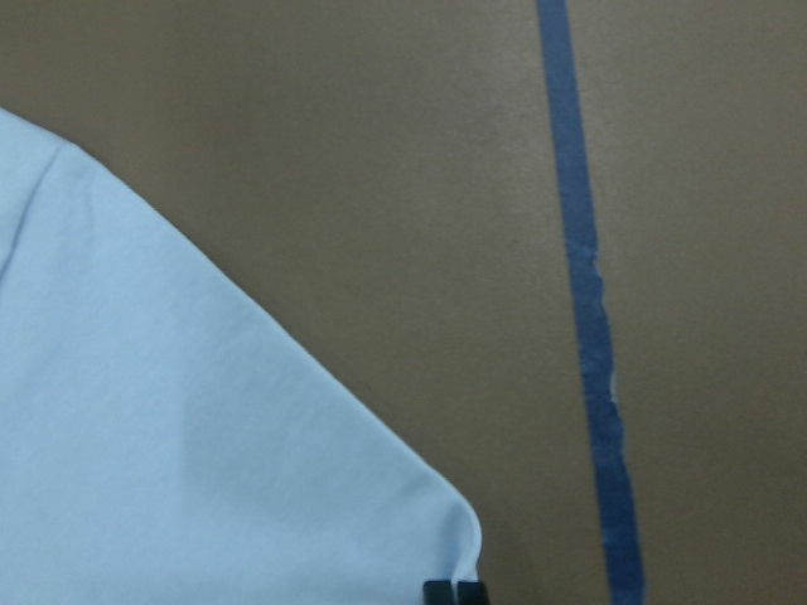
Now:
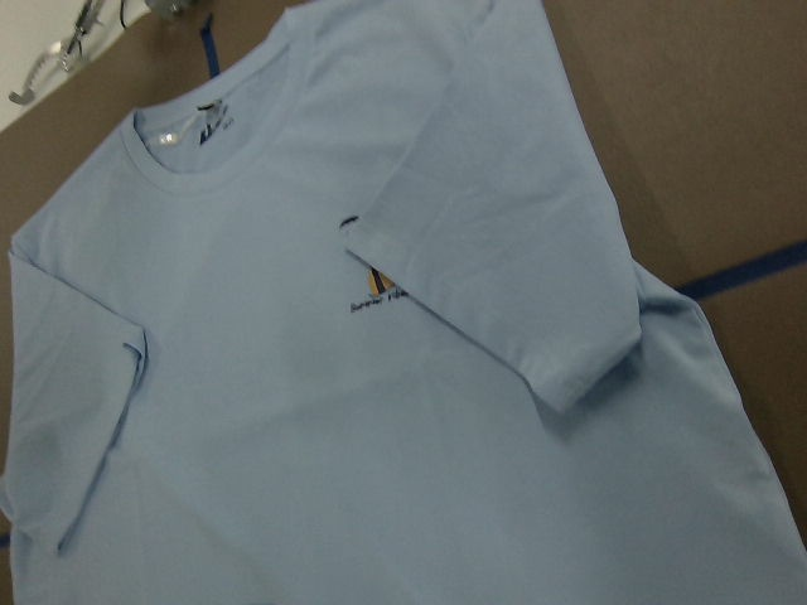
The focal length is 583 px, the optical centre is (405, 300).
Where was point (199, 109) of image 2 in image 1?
out of view
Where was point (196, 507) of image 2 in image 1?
out of view
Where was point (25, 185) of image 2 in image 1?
out of view
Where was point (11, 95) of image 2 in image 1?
out of view
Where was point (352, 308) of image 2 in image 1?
out of view
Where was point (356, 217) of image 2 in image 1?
out of view
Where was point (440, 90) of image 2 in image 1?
out of view
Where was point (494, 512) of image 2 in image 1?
out of view
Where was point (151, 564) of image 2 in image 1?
out of view
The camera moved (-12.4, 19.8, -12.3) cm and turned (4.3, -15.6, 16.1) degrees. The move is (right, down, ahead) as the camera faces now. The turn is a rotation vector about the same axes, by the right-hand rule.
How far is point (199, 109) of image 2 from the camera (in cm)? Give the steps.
Match in image 1: out of view, so can't triangulate
Depth by eye ≈ 45.6 cm
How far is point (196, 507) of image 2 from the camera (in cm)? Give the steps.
Match in image 1: out of view, so can't triangulate
Depth by eye ≈ 37.9 cm
